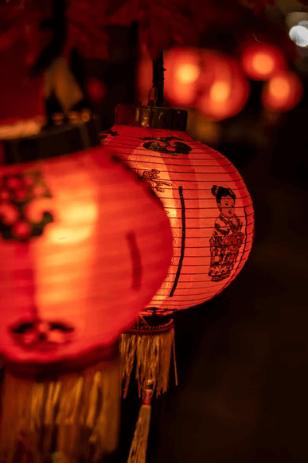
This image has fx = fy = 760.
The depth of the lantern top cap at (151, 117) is 102.5 cm.
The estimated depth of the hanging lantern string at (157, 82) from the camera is 109.1 cm.
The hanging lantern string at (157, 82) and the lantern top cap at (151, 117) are 9.0 cm apart.
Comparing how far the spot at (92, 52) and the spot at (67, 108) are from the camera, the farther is the spot at (92, 52).
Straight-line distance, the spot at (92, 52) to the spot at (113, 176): 51.9 cm.
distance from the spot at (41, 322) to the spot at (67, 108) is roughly 22.8 cm
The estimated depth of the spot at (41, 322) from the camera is 78.3 cm.
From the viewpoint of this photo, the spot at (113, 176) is 78.7 cm away.
